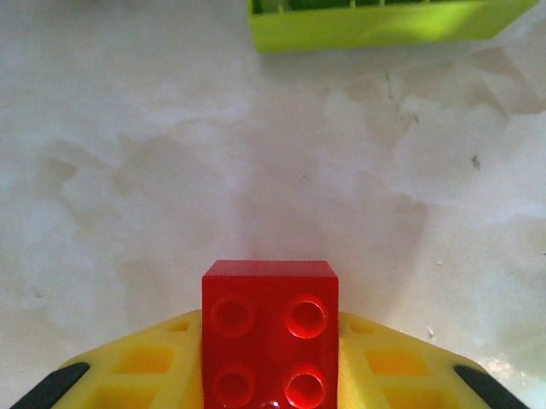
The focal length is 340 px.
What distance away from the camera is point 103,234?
0.104 m

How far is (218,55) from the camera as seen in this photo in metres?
0.099

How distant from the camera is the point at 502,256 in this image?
0.096 meters

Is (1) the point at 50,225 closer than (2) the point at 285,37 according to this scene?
No

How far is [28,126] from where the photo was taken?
10.5cm

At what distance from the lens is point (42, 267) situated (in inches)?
4.19

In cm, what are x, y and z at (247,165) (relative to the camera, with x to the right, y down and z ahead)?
(-0.6, -1.2, 10.0)

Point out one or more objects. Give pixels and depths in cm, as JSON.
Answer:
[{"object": "red lego", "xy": [270, 336], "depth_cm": 7.5}]

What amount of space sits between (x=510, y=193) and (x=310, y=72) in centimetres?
6.7

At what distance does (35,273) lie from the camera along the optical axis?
107 mm

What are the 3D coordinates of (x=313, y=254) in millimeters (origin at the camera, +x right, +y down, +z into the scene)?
(14, 14, 100)

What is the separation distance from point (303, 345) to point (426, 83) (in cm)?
7.9

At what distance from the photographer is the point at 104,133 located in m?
0.103

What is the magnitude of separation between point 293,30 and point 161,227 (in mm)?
66

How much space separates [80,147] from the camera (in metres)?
0.104

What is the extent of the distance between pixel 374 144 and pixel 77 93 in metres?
0.092
